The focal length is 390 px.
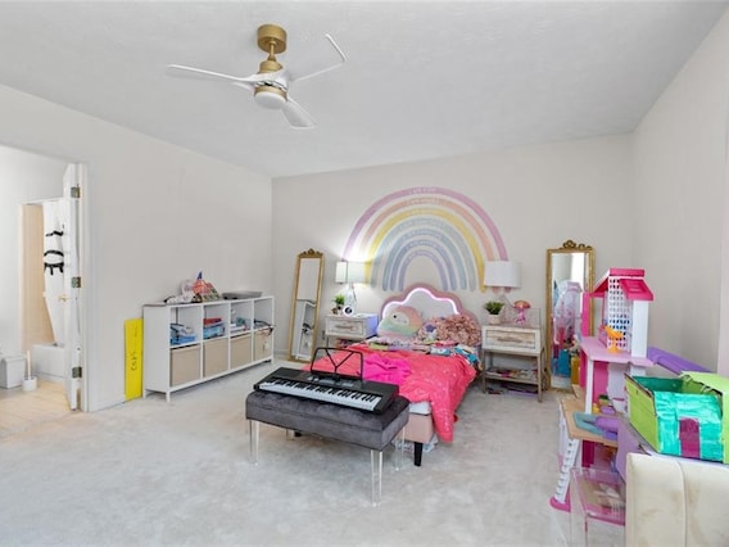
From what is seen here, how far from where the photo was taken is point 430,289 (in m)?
4.75

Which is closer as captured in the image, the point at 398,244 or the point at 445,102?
the point at 445,102

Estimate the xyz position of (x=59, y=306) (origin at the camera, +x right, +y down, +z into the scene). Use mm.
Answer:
(-3503, 375, 4292)

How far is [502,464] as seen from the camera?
103 inches

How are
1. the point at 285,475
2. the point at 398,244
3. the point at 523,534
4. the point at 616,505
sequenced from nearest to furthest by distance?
1. the point at 616,505
2. the point at 523,534
3. the point at 285,475
4. the point at 398,244

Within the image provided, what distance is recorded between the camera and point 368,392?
235 centimetres

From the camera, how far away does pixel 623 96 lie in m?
3.06

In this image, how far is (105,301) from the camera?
3.52m

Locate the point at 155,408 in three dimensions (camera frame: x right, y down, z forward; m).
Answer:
(-1.93, 1.25, 3.49)

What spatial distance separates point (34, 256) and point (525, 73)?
535cm

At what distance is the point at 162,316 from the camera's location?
12.3ft

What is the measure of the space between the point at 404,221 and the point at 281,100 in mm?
2947

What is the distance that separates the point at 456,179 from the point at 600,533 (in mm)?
3746

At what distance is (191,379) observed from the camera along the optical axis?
3954 millimetres

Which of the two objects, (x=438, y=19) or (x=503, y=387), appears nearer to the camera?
(x=438, y=19)

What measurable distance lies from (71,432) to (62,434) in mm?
60

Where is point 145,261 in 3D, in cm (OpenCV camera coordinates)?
(-225, -13, 388)

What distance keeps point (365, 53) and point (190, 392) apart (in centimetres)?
354

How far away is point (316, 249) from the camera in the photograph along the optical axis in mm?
5497

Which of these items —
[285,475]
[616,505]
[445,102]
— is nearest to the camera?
[616,505]

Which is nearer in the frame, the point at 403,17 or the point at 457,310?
the point at 403,17

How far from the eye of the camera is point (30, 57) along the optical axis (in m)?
2.40

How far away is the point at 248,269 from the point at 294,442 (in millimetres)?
3012
